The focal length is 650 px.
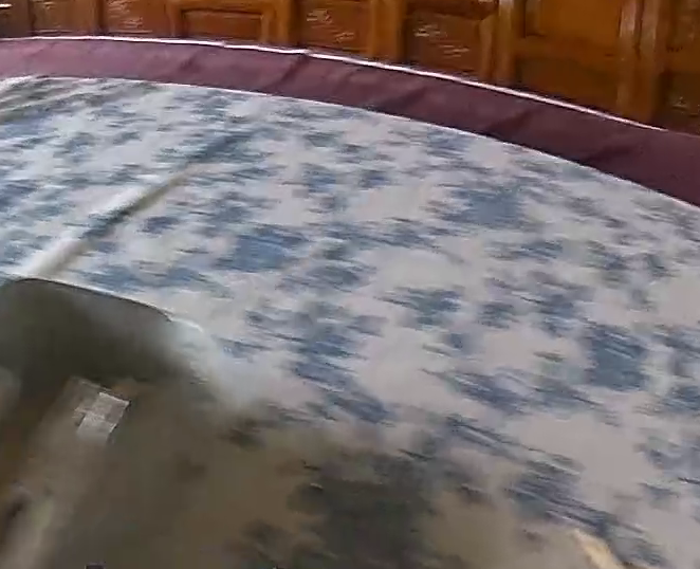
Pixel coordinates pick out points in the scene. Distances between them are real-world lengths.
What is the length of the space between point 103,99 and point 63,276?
0.345 meters

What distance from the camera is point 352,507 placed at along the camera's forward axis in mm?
265

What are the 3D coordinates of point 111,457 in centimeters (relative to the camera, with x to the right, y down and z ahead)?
(-10.4, 7.5, 26.5)

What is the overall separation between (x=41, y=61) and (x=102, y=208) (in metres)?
0.952

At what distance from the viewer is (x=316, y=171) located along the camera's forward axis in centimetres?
51.9

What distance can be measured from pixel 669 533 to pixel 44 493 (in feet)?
0.951

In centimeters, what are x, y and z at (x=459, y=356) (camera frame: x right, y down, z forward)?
(6.0, 3.7, 35.2)

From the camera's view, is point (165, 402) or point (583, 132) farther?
point (583, 132)

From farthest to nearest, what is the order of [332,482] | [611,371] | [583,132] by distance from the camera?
[583,132] > [611,371] > [332,482]

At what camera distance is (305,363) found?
0.335 meters

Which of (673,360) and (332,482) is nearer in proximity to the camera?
(332,482)

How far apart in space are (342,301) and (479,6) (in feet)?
3.181

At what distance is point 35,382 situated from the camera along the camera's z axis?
0.297 m

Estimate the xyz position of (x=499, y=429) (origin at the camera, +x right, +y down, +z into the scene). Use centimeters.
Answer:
(7.5, 6.7, 31.0)

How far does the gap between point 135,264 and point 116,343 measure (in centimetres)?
11.4

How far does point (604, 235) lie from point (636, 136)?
64.6 cm

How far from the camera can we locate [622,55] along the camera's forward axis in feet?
3.553

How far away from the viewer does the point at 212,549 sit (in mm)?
239

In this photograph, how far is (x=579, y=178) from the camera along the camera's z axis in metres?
0.574

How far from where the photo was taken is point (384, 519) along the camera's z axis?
0.261m

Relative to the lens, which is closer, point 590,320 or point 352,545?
point 352,545

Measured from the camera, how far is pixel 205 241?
423 millimetres

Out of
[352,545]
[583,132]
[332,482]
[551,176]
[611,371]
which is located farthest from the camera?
[583,132]
